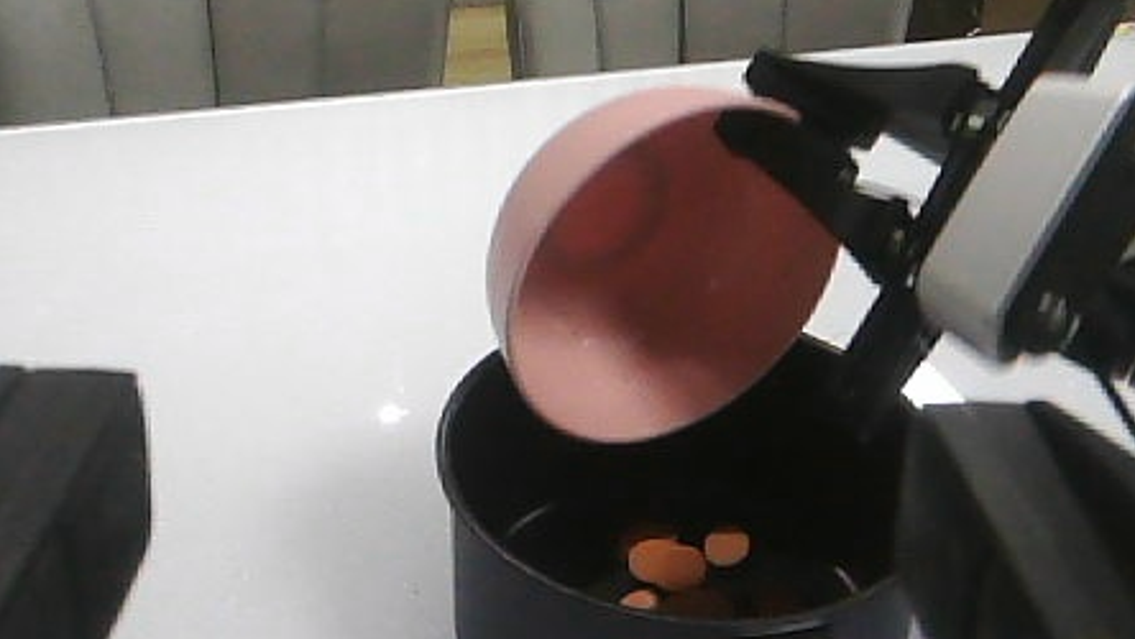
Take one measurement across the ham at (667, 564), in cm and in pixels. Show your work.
Real size ~ 2.9 cm
Endpoints: (630, 564), (706, 564)
Size in the image = 706 - 630 = 76 px
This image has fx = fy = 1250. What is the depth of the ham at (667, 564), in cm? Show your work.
Distance from the camera = focal length * real size / size in the image = 1250 * 2.9 / 76 = 47.7 cm
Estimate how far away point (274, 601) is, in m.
0.473
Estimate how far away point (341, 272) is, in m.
0.698
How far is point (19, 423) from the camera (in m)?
0.094
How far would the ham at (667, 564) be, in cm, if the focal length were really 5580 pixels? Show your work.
Distance from the camera = focal length * real size / size in the image = 5580 * 2.9 / 76 = 212.9 cm
